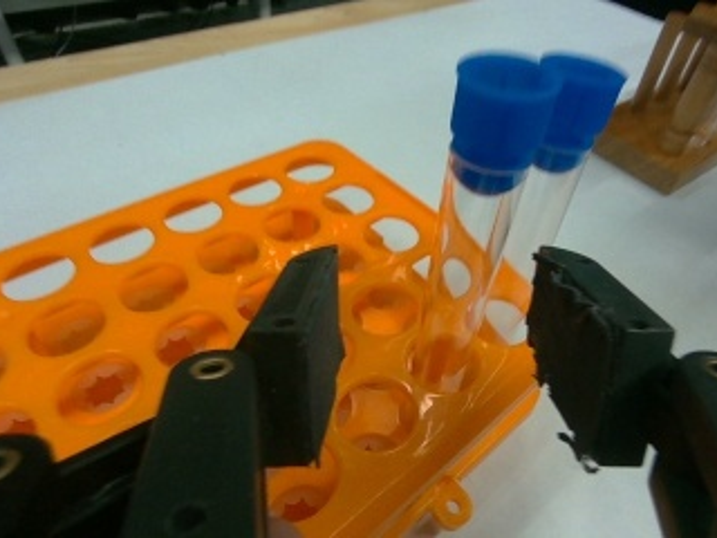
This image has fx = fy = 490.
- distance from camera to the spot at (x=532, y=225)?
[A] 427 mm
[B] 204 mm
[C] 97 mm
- C
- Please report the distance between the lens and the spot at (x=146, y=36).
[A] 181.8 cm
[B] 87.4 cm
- A
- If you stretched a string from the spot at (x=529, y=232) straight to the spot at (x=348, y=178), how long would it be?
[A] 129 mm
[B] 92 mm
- B
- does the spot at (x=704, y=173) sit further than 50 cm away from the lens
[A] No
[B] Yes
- A
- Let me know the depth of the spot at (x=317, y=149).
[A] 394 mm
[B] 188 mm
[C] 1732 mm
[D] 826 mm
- B
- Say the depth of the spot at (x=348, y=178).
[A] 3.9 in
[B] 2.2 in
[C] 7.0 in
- C
